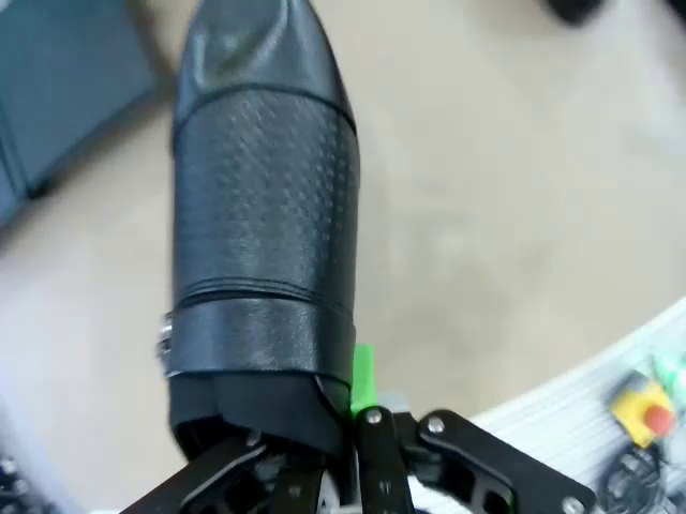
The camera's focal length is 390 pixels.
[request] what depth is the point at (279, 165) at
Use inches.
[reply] about 4.2in
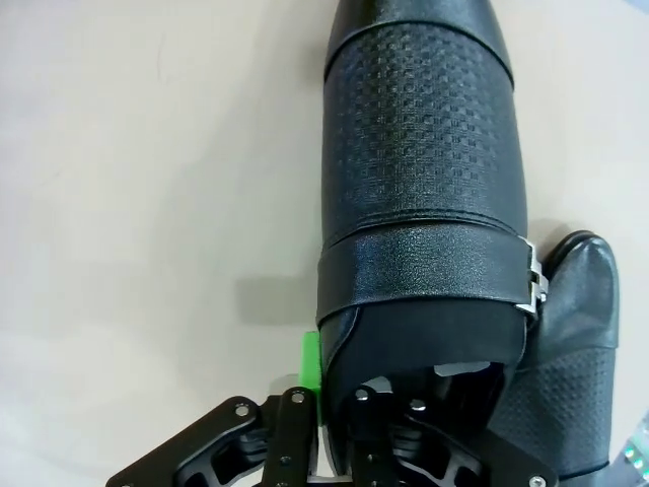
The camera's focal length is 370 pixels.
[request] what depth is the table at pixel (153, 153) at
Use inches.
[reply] about 6.4in
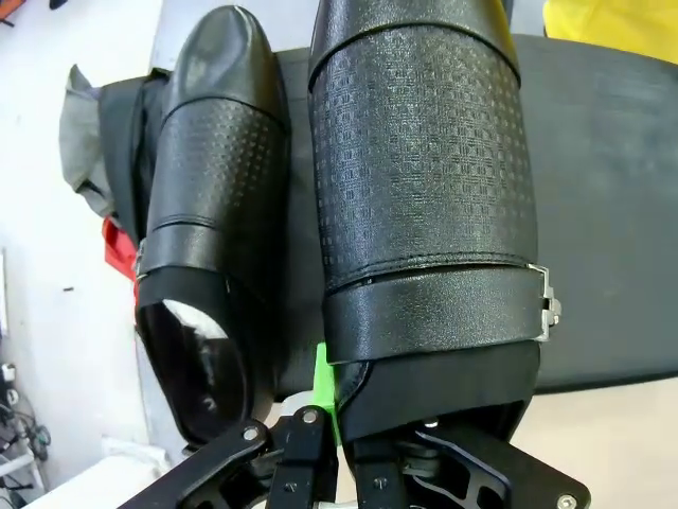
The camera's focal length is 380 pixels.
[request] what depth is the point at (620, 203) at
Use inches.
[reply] about 8.4in
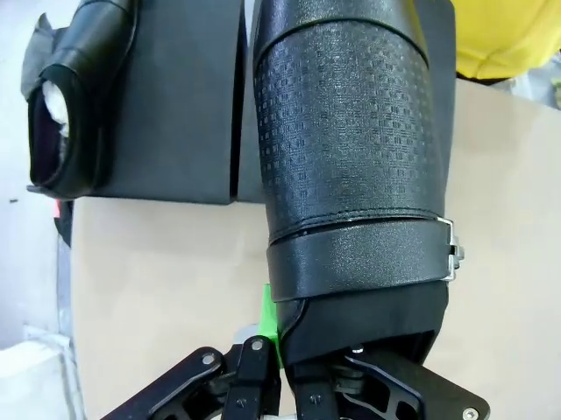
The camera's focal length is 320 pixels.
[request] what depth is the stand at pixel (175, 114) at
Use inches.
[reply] about 11.9in
